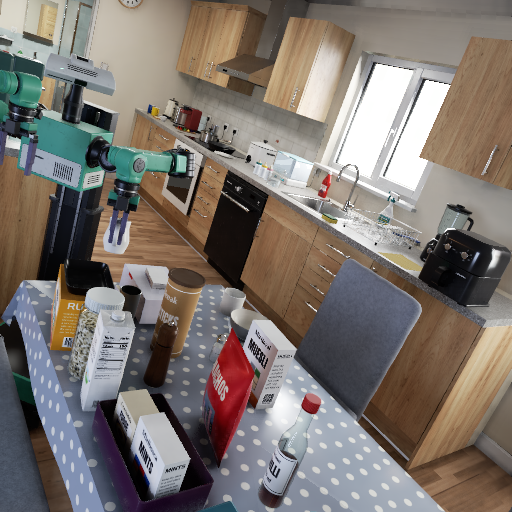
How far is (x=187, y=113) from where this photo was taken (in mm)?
4925

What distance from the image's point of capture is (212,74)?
4.84m

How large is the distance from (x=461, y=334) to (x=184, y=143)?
3.12m

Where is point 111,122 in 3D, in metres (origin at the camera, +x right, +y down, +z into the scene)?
(-0.543, -0.502, 1.728)

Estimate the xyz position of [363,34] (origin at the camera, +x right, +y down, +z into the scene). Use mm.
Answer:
(862, -1776, 3685)

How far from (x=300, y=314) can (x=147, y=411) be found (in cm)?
220.1

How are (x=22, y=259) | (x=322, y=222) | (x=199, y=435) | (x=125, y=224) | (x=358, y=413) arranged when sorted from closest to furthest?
(x=199, y=435)
(x=125, y=224)
(x=358, y=413)
(x=22, y=259)
(x=322, y=222)

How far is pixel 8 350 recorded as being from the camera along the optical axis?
1875 millimetres

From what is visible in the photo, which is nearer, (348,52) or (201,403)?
(201,403)

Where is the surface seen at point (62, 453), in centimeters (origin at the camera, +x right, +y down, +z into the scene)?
(-42.2, 43.0, 100.1)

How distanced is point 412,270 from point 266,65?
2.52 metres

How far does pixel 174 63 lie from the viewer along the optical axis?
18.059ft

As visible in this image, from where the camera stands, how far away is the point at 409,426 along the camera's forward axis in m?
2.38

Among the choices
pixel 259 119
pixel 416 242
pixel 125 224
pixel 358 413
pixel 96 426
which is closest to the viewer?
pixel 96 426

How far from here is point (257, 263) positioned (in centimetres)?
346.0

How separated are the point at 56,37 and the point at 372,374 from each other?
7.98 metres

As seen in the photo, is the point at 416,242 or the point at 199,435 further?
the point at 416,242

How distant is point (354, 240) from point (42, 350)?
190.6cm

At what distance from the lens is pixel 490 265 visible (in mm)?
2040

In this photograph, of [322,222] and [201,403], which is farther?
[322,222]

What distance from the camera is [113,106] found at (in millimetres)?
5347

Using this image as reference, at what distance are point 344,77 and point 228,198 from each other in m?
1.41

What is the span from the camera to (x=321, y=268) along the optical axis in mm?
2937
